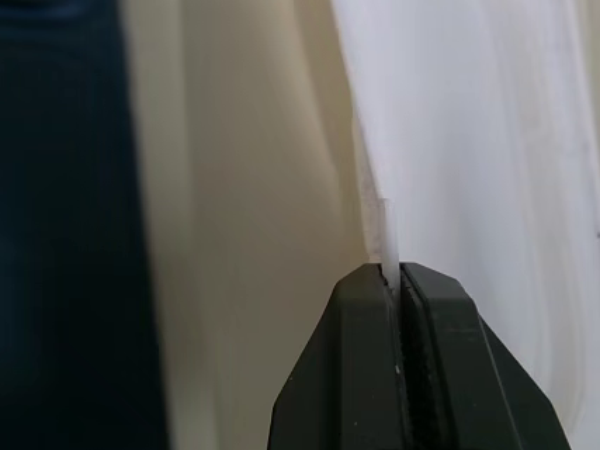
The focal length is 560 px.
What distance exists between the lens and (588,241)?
15.9 centimetres

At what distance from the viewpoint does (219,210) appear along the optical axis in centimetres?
10.9

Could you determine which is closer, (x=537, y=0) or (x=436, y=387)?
(x=436, y=387)

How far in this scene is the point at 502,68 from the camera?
5.97 inches

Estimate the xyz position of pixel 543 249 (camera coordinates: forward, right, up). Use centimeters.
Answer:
(14.9, 6.7, -0.7)

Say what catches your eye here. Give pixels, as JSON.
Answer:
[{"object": "dark navy phone", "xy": [14, 245]}]

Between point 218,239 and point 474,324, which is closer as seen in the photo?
point 474,324

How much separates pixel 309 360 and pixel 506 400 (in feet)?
0.08

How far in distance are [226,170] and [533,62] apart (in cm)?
10.1

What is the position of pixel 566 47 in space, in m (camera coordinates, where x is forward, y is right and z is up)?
(0.166, 0.082, 0.055)

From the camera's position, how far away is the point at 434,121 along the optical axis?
13.6 centimetres

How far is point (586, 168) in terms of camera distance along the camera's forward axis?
0.16 meters

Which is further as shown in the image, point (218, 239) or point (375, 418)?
point (218, 239)

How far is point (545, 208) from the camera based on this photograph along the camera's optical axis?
0.15 metres

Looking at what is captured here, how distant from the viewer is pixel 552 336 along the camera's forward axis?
0.480 feet

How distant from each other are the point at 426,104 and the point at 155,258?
7.5cm

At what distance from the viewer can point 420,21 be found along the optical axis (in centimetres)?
13.8

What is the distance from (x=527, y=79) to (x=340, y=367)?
0.406 feet
